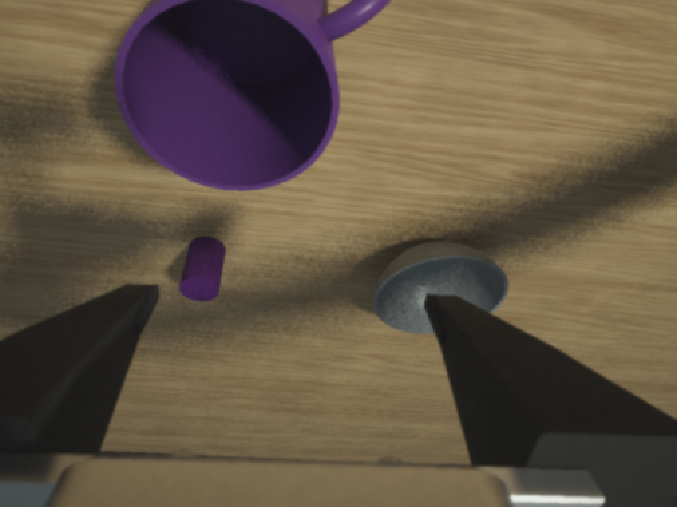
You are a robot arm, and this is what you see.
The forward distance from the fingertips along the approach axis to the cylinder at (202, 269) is 18 cm.
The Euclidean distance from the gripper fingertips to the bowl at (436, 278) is 30 cm.
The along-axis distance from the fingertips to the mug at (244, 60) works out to 16 cm.
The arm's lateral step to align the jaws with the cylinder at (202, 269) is 8 cm to the left.
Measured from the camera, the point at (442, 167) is 32 cm away.
